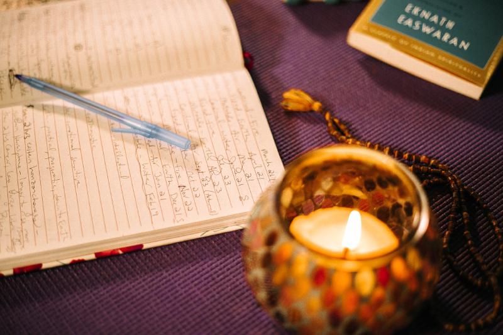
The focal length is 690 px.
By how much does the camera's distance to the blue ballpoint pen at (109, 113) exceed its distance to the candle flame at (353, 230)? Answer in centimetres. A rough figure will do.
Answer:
10cm
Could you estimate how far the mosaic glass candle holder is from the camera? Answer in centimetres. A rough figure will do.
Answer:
32cm
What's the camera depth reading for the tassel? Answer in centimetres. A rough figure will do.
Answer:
47cm
